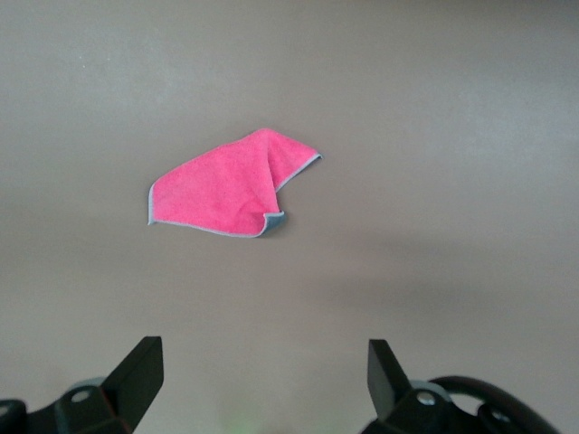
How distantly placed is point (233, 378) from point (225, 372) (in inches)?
0.72

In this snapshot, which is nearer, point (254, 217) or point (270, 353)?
point (254, 217)

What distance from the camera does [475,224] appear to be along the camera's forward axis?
580 millimetres

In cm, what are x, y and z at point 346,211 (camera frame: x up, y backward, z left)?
(1.2, -57.5, -9.0)

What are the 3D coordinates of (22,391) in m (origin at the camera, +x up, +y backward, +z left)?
(-0.316, -0.636, 0.493)

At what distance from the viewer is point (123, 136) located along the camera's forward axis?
547 mm

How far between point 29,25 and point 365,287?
0.661 m

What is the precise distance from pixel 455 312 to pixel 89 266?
0.637 m

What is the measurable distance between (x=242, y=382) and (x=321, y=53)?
0.575 metres

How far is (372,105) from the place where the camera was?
1.776 ft

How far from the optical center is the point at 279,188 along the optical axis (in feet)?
1.848

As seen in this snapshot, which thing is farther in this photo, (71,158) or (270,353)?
(270,353)

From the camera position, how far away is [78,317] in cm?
60.8

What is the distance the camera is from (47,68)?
527 millimetres

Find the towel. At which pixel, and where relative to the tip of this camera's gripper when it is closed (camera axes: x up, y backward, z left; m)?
(226, 189), offset (0.106, -0.393, 0.093)

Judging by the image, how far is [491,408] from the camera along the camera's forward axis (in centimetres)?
9.8

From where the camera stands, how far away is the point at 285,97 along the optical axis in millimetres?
538

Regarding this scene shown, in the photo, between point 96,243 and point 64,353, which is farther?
point 64,353
